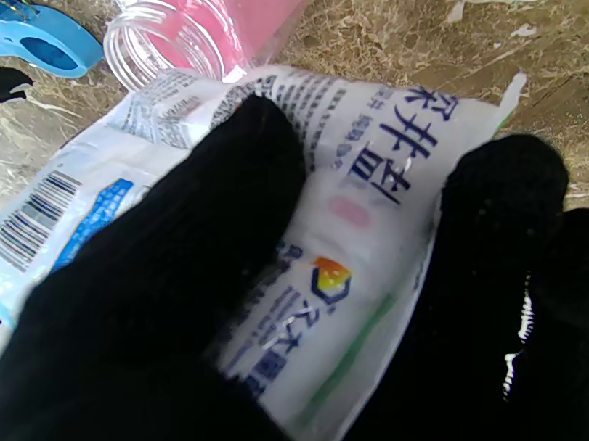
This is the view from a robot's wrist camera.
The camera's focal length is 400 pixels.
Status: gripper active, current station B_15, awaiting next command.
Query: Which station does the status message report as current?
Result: Station B_15
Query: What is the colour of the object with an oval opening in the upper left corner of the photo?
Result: Blue
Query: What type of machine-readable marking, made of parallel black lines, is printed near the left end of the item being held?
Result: Barcode
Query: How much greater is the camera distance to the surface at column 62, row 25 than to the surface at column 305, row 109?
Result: Roughly 24.3 centimetres.
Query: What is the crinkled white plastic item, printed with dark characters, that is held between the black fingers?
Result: Bag
